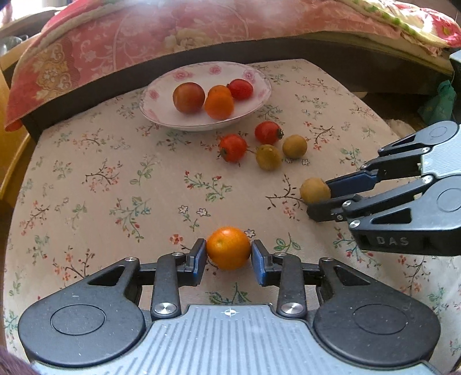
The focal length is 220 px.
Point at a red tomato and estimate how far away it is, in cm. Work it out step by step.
Location: (268, 132)
Opposite edges: (261, 122), (275, 142)
Size in pixels = sqrt((275 - 261)^2 + (142 - 122)^2) = 24 px
Real size ≈ 2.7 cm
Distance = focal length * real size / size in pixels = 220 * 2.7 / 24 = 24.8 cm
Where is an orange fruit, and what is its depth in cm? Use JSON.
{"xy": [228, 246], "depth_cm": 13.6}
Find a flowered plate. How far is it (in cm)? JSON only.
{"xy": [157, 107], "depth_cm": 27.4}
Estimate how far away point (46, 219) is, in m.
0.189
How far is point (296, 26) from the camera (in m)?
0.322
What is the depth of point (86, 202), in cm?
20.4
